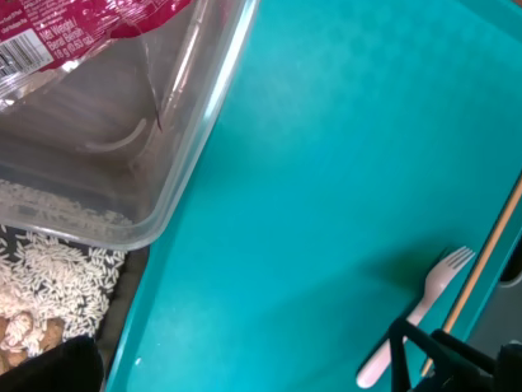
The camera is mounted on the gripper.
Question: Lateral offset, tool tip to the teal plastic tray @ column 405, row 84, in cm? Format: JSON Count right as positive.
Answer: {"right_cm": 8.0}

Question: How far is the red crinkled snack wrapper @ column 5, row 28 from my fingertips, in cm? Format: JSON
Answer: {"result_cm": 21.3}

Question: In this picture, how far from the camera is the teal plastic tray @ column 405, row 84, in cm? Format: JSON
Answer: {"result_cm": 30.8}

